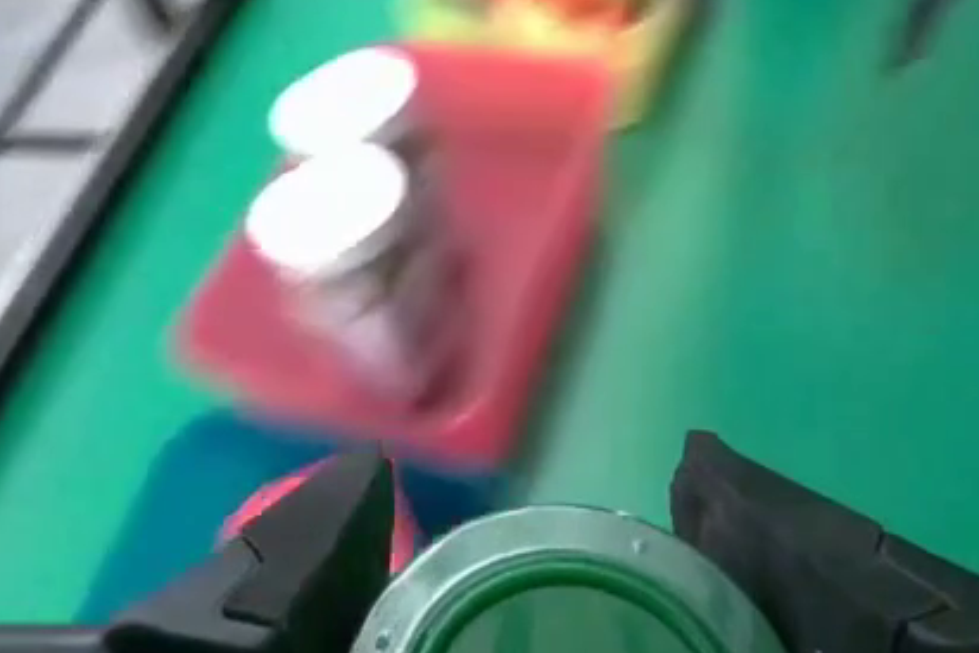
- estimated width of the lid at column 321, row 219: 2 inches
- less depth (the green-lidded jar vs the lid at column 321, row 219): The green-lidded jar
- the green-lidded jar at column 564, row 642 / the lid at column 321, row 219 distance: 8 inches
